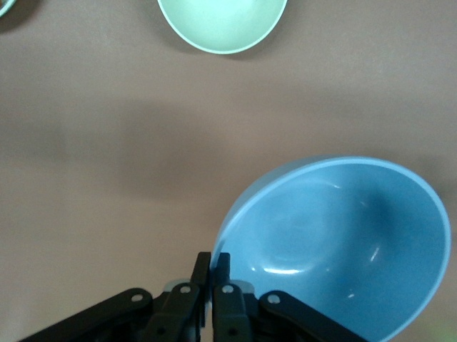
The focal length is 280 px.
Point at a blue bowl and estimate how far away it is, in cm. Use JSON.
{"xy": [343, 233], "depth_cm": 18.9}
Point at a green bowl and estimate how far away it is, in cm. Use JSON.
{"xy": [219, 26], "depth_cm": 32.0}
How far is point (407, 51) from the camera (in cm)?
35.5
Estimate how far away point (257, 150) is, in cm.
39.8
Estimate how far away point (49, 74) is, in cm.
34.5
